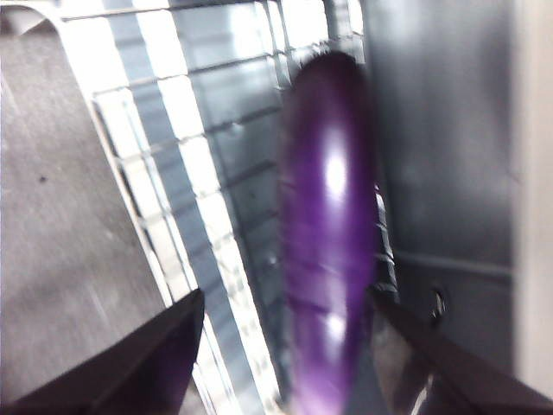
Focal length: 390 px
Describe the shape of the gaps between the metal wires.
The gaps are long, narrow rectangles.
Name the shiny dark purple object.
An eggplant
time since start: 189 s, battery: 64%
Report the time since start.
The time since start is 189 s.
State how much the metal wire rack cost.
Can't tell from the photo
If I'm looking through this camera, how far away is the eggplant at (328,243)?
15.1cm.
